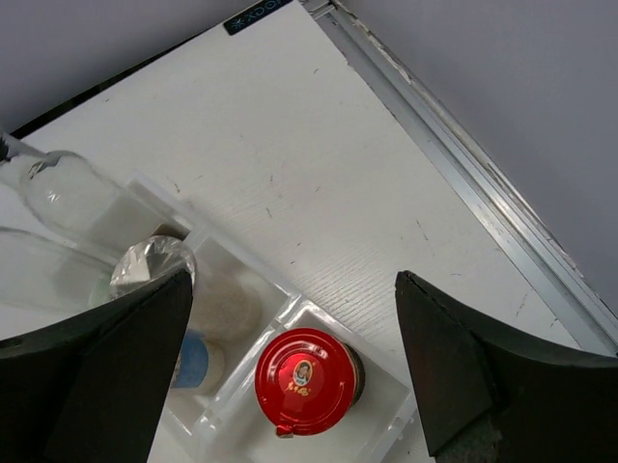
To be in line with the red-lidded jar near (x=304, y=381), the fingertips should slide 3 mm right.
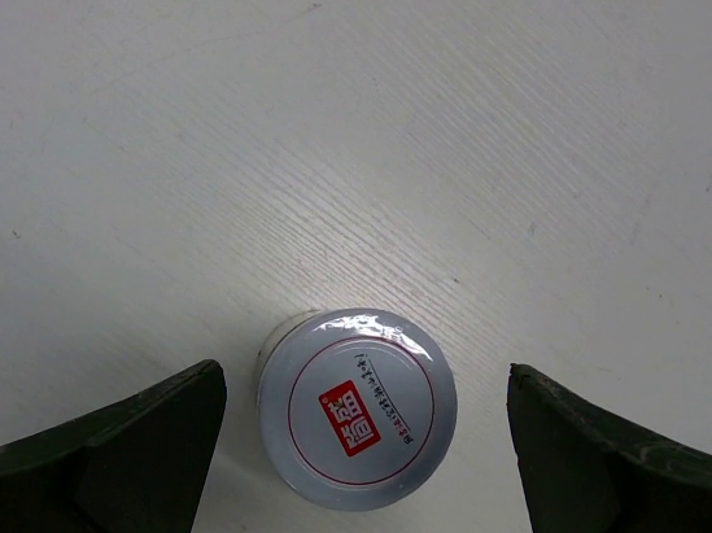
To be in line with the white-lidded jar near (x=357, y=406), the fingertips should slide 2 mm left.
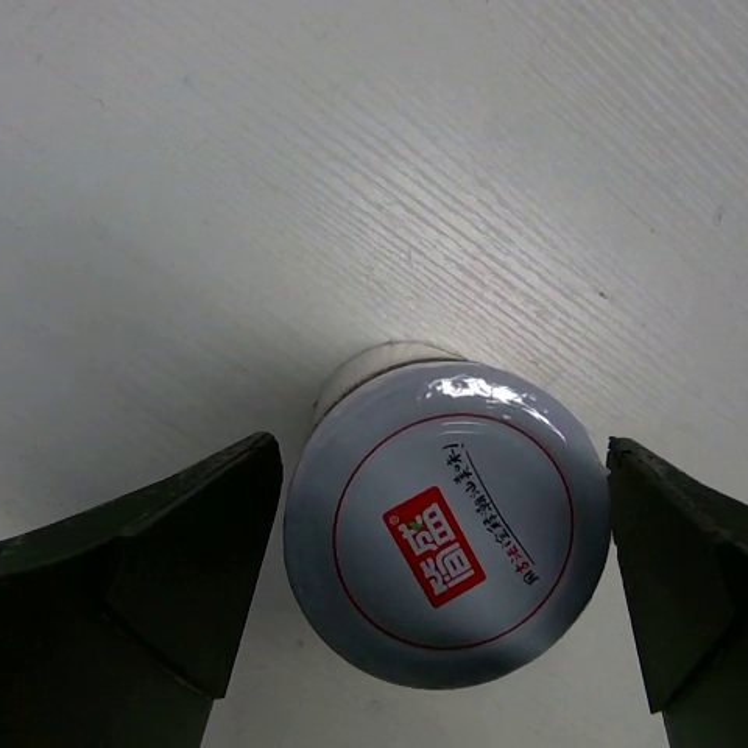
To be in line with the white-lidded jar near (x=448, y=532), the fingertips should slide 3 mm right.
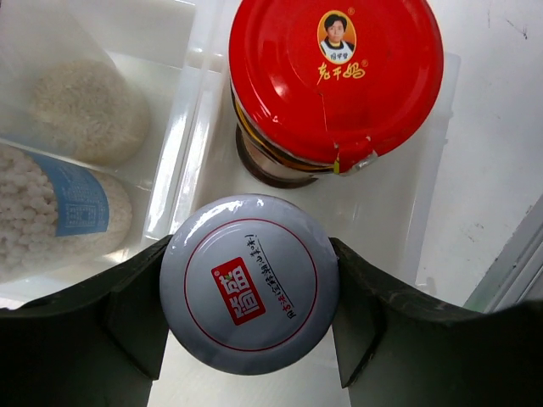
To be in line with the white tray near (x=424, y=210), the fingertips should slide 82 mm right.
